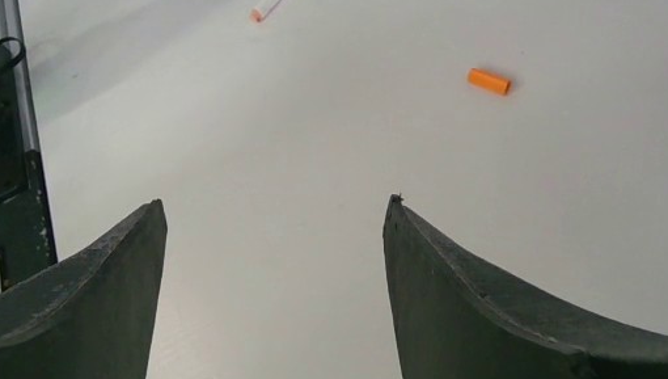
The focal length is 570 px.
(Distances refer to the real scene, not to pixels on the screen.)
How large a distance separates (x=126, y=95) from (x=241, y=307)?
0.244 meters

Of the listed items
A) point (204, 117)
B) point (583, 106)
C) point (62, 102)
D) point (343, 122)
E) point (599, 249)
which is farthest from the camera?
point (62, 102)

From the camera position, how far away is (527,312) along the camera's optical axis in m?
0.085

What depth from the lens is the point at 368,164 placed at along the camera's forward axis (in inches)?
16.94

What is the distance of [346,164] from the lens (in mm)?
434

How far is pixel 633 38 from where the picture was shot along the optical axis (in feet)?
1.408

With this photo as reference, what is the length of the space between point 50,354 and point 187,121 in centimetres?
43.3

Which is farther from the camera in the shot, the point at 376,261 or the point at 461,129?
the point at 461,129

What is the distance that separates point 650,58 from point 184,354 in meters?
0.393

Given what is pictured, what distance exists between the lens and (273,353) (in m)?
0.385

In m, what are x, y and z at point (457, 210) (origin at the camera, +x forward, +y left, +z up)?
(0.402, -0.084, -0.014)

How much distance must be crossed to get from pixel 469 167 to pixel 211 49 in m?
0.261

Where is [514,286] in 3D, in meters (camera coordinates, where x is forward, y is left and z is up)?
(0.097, -0.029, -0.016)

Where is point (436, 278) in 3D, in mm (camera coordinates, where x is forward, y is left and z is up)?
(104, -18, -16)

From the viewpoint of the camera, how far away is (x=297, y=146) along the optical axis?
1.480 feet

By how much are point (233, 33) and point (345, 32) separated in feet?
0.354

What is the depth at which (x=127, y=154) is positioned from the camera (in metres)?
0.485

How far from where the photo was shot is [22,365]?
0.064 metres

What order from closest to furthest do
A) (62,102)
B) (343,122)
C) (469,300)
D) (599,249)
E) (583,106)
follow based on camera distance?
(469,300)
(599,249)
(583,106)
(343,122)
(62,102)

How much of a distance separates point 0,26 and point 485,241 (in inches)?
22.34

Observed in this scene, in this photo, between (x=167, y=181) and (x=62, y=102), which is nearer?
(x=167, y=181)

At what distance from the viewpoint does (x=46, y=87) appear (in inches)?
21.45
